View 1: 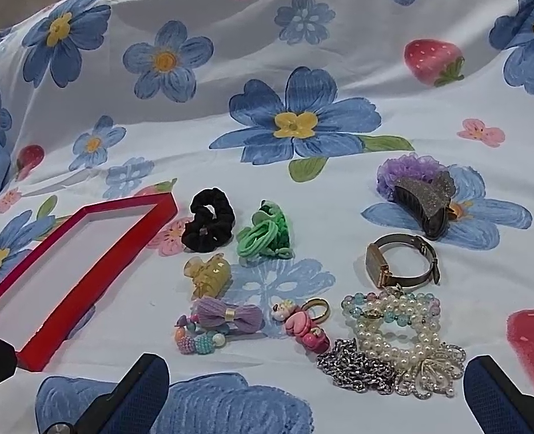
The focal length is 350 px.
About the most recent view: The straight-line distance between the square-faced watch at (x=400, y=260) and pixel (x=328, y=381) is 132mm.
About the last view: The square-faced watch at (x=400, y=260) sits 287mm from the camera.
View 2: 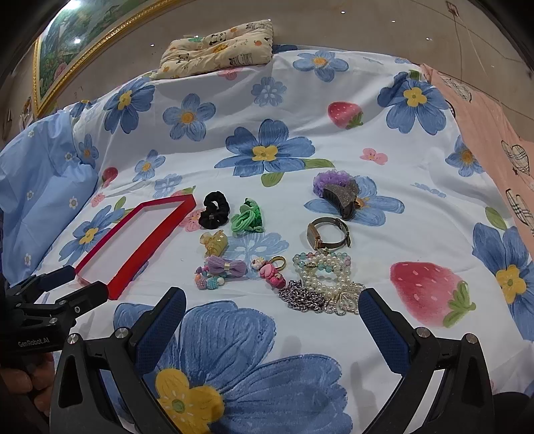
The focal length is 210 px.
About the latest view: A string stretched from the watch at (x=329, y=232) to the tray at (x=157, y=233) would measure 299mm.
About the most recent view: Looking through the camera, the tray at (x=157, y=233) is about 338mm away.
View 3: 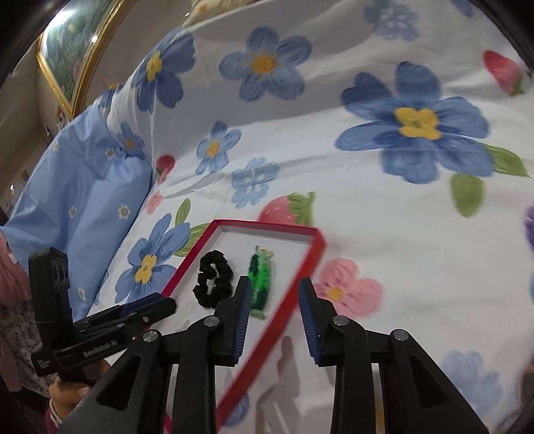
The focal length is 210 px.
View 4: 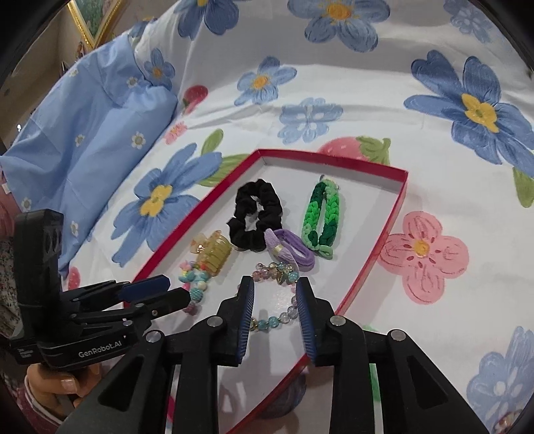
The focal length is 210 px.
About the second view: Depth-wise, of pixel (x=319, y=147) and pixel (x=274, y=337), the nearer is pixel (x=274, y=337).
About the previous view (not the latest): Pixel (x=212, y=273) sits 279mm from the camera.
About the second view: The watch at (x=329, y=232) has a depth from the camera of 297mm.
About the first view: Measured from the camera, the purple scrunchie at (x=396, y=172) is 384mm away.
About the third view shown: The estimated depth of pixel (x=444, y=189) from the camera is 168mm.
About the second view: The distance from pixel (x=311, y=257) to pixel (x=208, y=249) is 146mm.
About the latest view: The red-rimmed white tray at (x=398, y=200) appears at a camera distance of 142mm.
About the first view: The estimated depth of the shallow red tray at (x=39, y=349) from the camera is 261mm.
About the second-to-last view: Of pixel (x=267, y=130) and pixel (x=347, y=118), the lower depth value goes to pixel (x=347, y=118).
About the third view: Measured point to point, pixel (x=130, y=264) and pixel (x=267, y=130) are 470mm apart.
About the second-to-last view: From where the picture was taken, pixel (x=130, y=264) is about 443mm away.
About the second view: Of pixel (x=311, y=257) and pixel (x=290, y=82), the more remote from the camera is pixel (x=290, y=82).
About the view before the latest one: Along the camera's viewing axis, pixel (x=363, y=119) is 291mm out.
